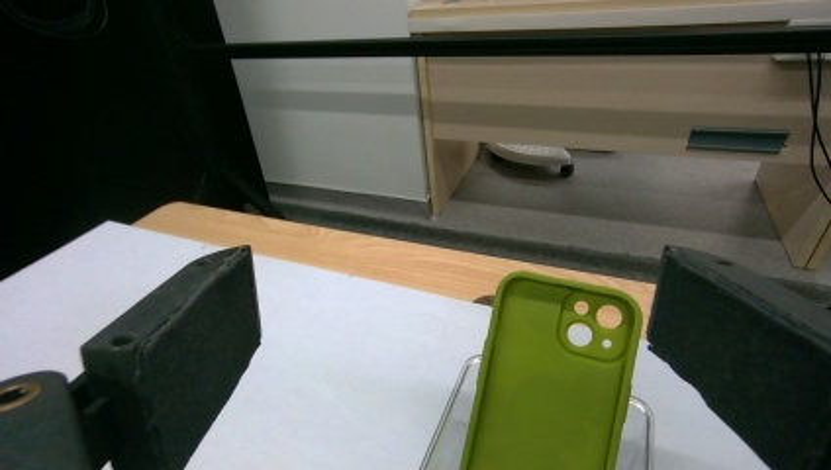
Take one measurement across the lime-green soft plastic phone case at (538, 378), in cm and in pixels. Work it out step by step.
True size ≈ 7.5 cm
Endpoints: (482, 368), (628, 396)
Apparent size = √((628 − 482)² + (396 − 368)²) = 149 px
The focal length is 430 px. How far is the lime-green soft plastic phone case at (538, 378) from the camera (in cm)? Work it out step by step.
Depth = focal length × true size ÷ apparent size = 430 × 7.5 ÷ 149 = 21.6 cm
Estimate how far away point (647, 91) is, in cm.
115.3
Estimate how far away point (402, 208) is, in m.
1.694
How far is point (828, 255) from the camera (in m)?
1.264
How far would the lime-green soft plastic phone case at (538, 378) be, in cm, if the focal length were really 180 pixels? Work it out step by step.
Depth = focal length × true size ÷ apparent size = 180 × 7.5 ÷ 149 = 9.1 cm
